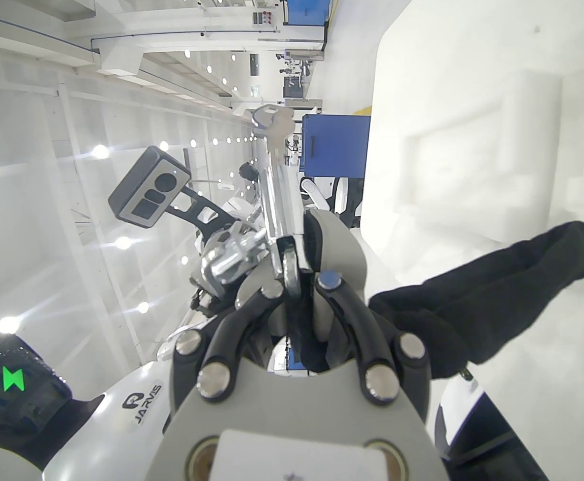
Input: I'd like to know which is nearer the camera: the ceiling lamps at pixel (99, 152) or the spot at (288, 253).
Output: the spot at (288, 253)
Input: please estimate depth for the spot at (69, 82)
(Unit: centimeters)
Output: Close to 300 cm.
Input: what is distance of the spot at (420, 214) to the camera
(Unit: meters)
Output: About 0.41 m.
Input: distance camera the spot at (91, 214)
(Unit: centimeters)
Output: 348 cm.
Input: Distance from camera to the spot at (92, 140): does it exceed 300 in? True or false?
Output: false
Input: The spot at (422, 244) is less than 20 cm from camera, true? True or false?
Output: false
